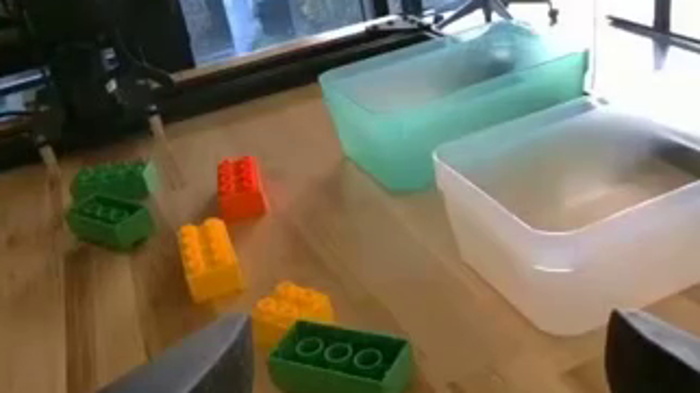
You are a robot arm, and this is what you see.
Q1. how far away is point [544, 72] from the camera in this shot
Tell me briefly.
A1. 0.52m from the camera.

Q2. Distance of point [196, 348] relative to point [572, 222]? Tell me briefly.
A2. 0.38m or so.

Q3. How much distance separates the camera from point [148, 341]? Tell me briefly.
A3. About 0.41m.

